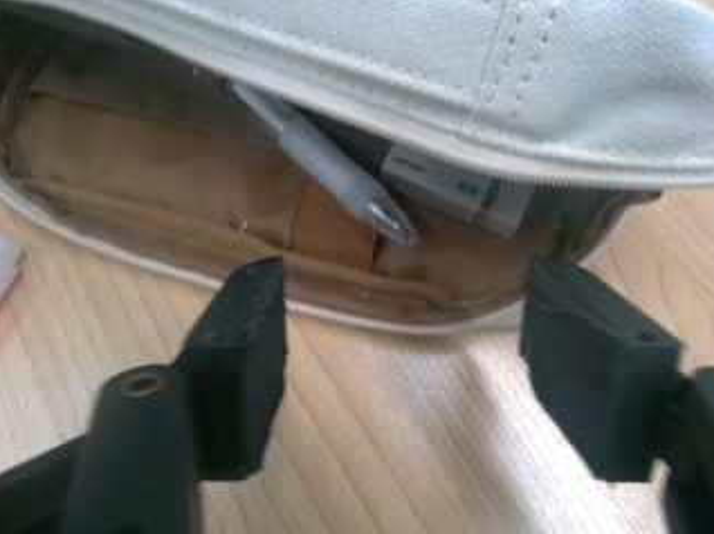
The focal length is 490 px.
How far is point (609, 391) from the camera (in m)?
0.070
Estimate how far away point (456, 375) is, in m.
0.139
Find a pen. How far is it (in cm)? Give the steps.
Position in the image: (362, 194)
Edges: (313, 174), (337, 148)
Apparent span = sqrt((337 - 313)^2 + (174 - 148)^2) = 35 px
Actual span ≈ 1.1 cm
Distance from the camera = focal length * actual span / apparent span = 490 * 1.1 / 35 = 15.4 cm
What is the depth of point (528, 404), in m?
0.135
